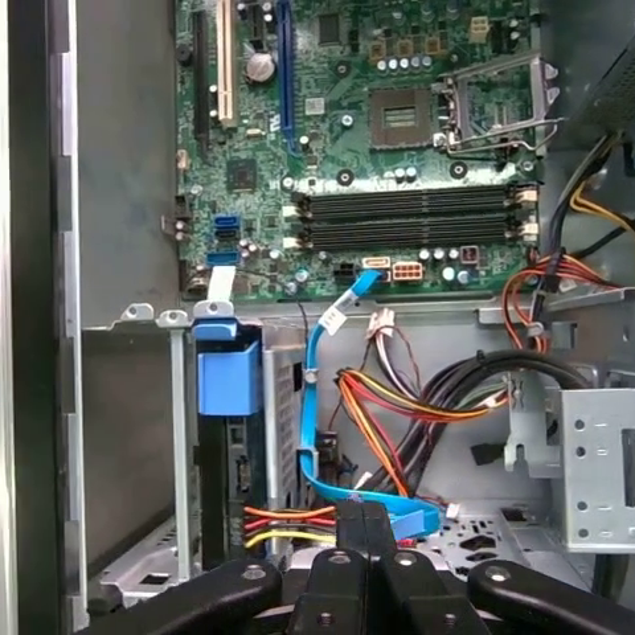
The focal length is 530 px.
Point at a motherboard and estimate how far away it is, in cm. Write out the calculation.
Location: (360, 135)
Opposite edges: (179, 150), (540, 150)
Apparent span = 540 − 179 = 361 px
Physical span ≈ 24.3 cm
Depth = focal length × physical span / apparent span = 530 × 24.3 / 361 = 35.7 cm
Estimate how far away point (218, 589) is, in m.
0.098
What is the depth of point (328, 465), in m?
0.334
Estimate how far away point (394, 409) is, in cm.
28.5
